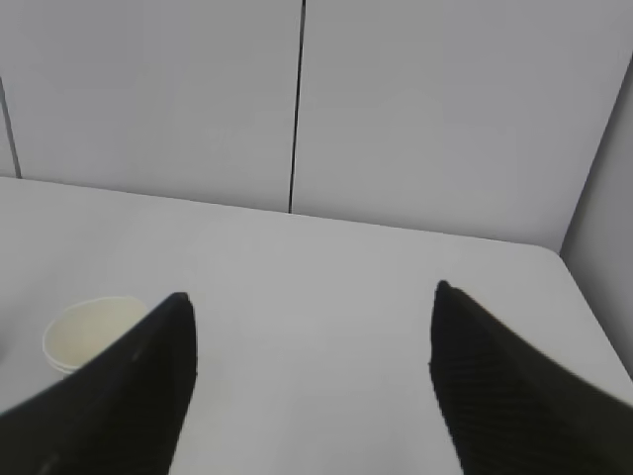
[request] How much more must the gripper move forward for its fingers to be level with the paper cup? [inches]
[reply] 8.1 inches
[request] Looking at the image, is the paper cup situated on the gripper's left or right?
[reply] left
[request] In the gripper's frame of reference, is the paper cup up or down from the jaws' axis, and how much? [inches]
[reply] down: 6.2 inches
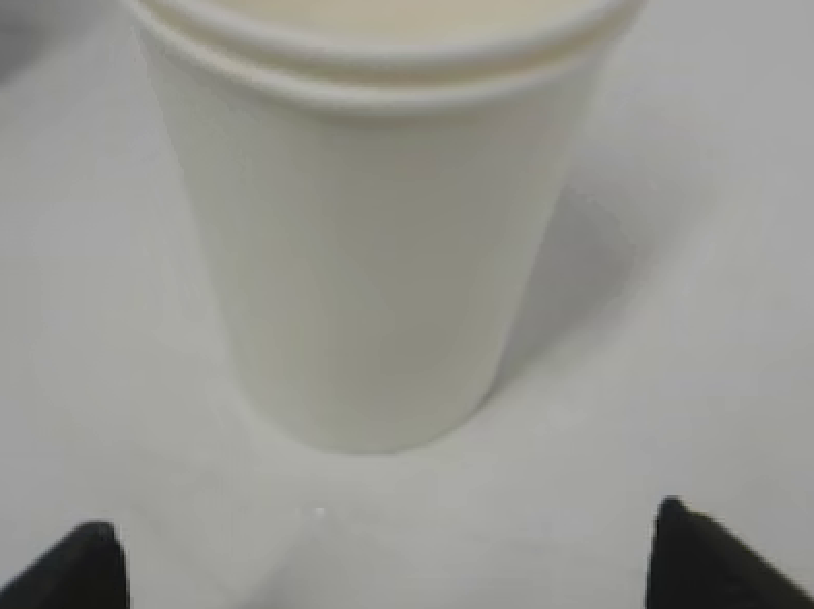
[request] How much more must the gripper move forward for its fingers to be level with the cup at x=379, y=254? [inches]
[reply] 1.5 inches
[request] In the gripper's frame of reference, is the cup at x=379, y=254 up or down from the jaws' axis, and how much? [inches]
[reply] up: 1.1 inches
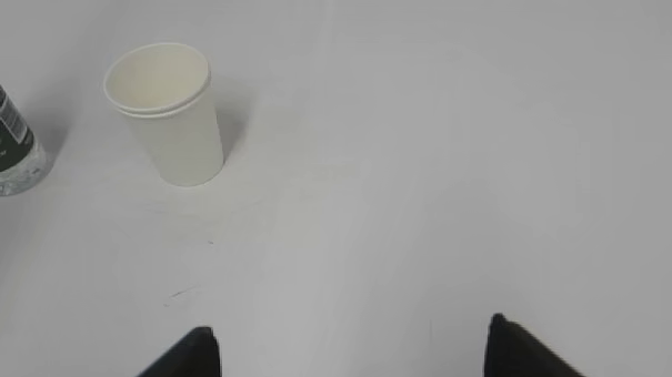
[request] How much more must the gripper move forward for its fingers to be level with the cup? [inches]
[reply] 10.7 inches
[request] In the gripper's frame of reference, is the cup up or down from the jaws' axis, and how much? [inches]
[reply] up: 0.2 inches
